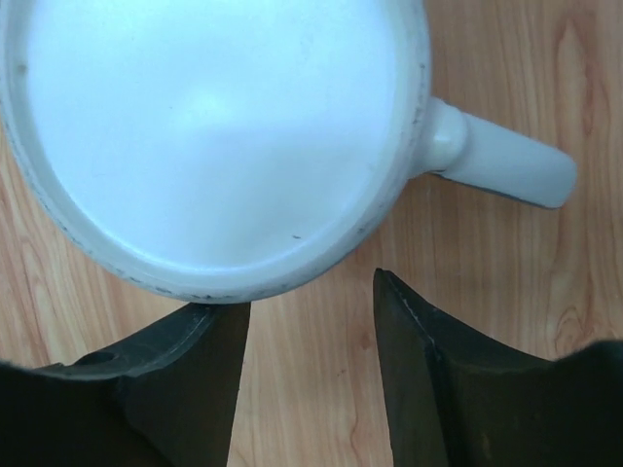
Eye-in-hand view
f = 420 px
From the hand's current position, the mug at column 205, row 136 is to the left.
